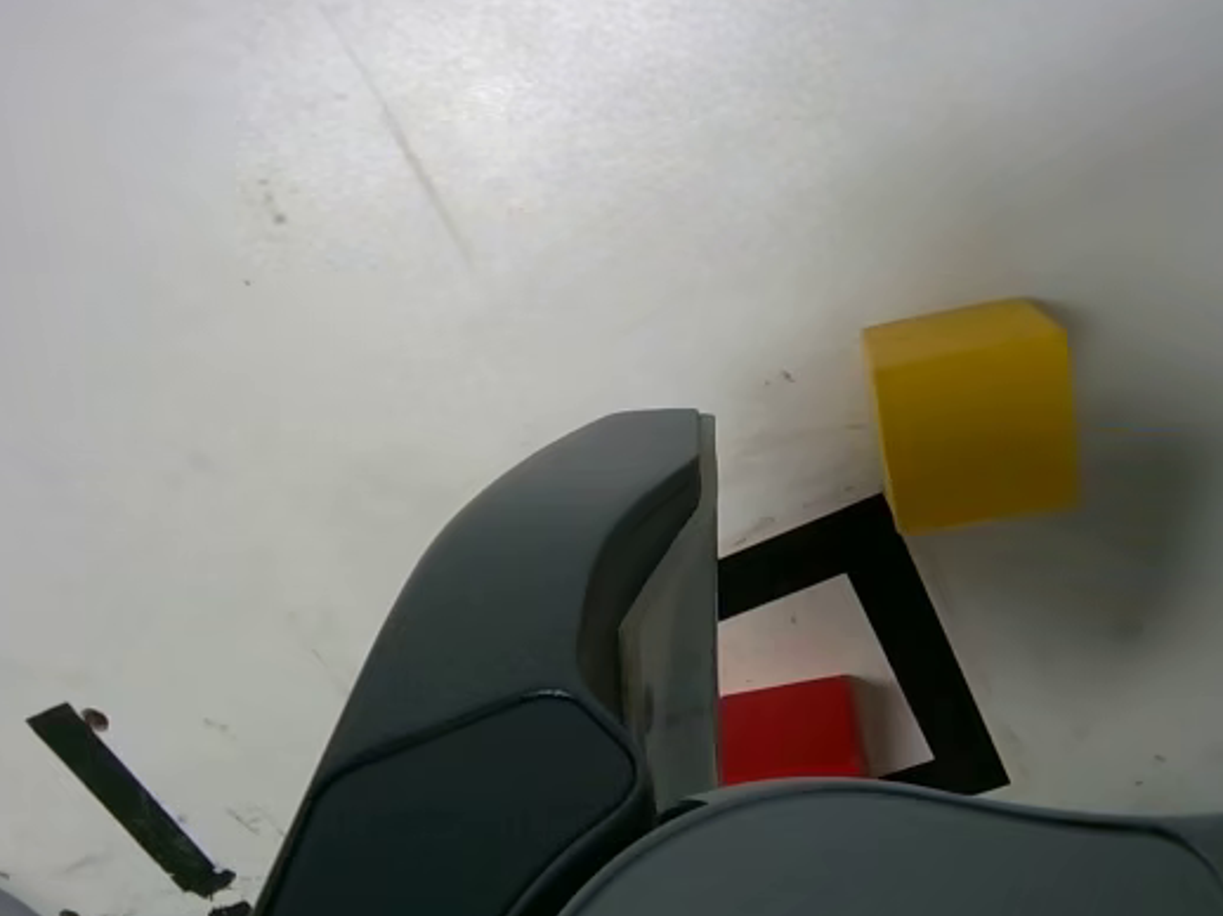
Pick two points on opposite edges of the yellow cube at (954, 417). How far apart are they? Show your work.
Actual span ≈ 4.0 cm
Edge pixels: (880, 430), (1071, 398)
Apparent span = √((1071 − 880)² + (430 − 398)²) = 194 px
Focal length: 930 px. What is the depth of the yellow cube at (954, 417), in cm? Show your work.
Distance from the camera = focal length × actual span ÷ apparent span = 930 × 4.0 ÷ 194 = 19.2 cm
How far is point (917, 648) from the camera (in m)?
0.271
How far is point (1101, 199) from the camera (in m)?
0.215
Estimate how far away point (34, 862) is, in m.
0.345
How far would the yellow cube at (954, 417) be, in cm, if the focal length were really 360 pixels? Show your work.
Distance from the camera = focal length × actual span ÷ apparent span = 360 × 4.0 ÷ 194 = 7.4 cm
